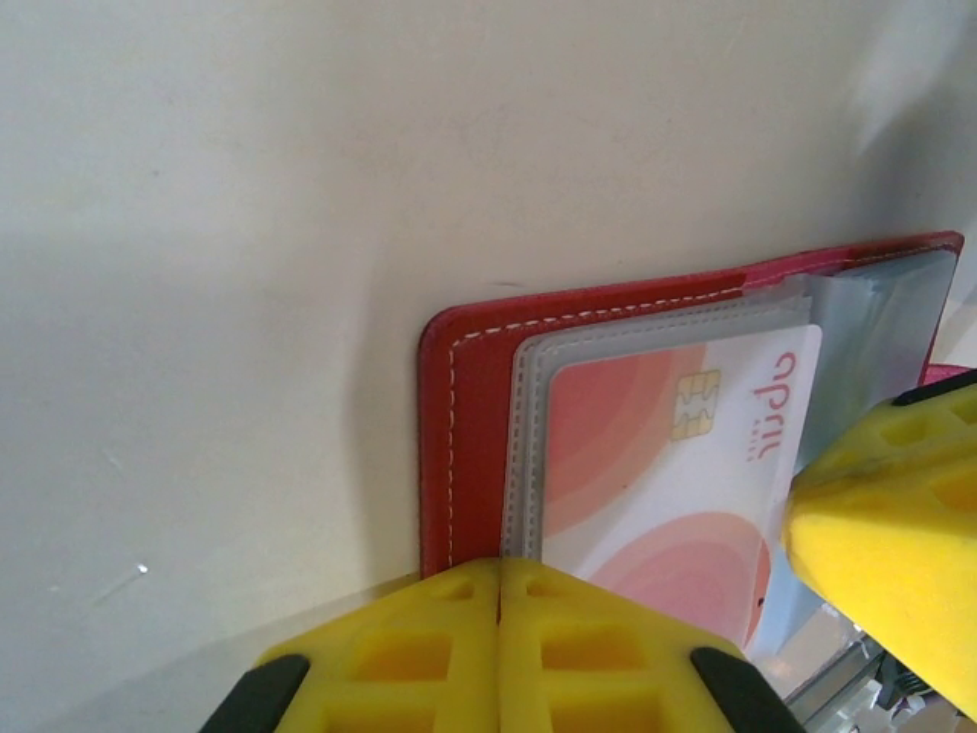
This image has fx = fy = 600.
<question>What's the remaining forward stroke to the pink credit card at (655, 458), in centimeters? Round it.</question>
<answer>1cm or so.</answer>
<question>Sighting down the gripper, is the pink credit card at (655, 458) within 1.3cm of that line? Reply YES or NO.</question>
<answer>NO</answer>
